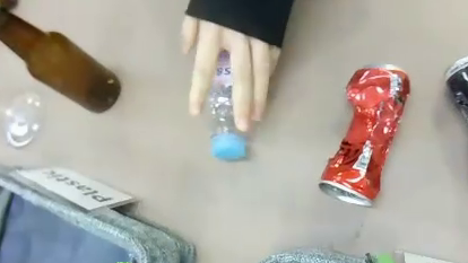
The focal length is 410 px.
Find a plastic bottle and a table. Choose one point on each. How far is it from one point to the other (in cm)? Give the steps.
Plastic bottle: pixel (223, 120), depth ≈ 41.1 cm
Table: pixel (413, 7), depth ≈ 39.5 cm
Offset in the image plane ≈ 23.9 cm
Depth offset = 41.1 − 39.5 = 1.6 cm
Distance = √(offset in the image plane² + depth offset²) = √(23.9² + 1.6²) = 24.0 cm
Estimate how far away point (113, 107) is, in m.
0.464
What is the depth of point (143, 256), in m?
0.310
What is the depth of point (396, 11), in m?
0.399
